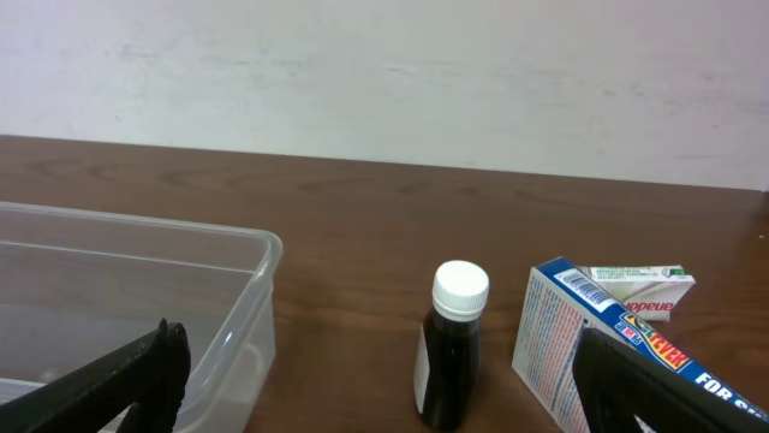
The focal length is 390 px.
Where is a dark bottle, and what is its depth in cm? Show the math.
Position in the image: (449, 336)
Edges: (420, 340), (478, 349)
Span in pixels = √((478 − 420)² + (349 − 340)²) = 59 px
Actual span ≈ 3.3 cm
Depth = focal length × actual span / span in pixels = 390 × 3.3 / 59 = 21.8 cm
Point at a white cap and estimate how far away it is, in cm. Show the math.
Position in the image: (460, 284)
Edges: (456, 321), (464, 261)
Span in pixels = √((464 − 456)² + (321 − 261)²) = 61 px
Actual span ≈ 3.3 cm
Depth = focal length × actual span / span in pixels = 390 × 3.3 / 61 = 21.1 cm
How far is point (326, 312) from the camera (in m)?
0.333
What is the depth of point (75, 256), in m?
0.302
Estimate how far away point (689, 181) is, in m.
0.594
